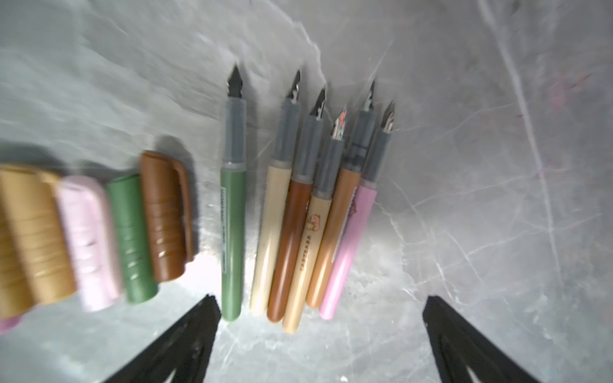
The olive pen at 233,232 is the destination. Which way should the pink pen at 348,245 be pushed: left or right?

Left

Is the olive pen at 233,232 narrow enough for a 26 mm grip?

Yes

